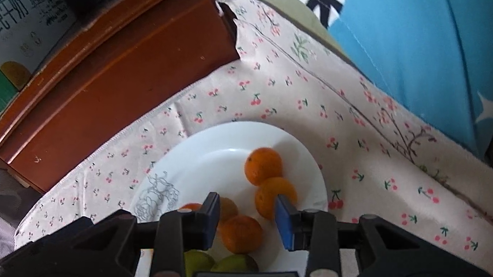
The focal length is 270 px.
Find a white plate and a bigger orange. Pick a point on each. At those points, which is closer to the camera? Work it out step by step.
White plate: at (207, 163), depth ≈ 27.6 cm
Bigger orange: at (263, 164), depth ≈ 21.5 cm
Compare the depths: 21.5 < 27.6
Answer: bigger orange
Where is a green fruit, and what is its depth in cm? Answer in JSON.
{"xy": [235, 263], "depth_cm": 17.4}
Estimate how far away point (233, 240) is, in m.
0.186
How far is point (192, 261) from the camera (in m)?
0.188
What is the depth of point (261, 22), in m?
0.257
